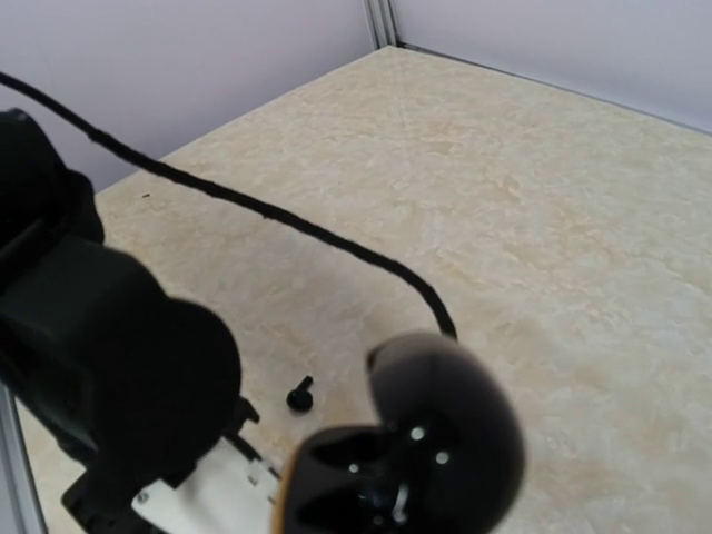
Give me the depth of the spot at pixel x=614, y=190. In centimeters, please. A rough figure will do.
50 cm
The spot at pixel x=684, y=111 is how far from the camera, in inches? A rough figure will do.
23 in
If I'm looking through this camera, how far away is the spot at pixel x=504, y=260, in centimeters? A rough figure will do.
47 cm
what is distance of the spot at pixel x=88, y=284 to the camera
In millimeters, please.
155 mm
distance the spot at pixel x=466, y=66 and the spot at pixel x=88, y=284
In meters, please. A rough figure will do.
0.74 m
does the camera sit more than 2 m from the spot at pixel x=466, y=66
No
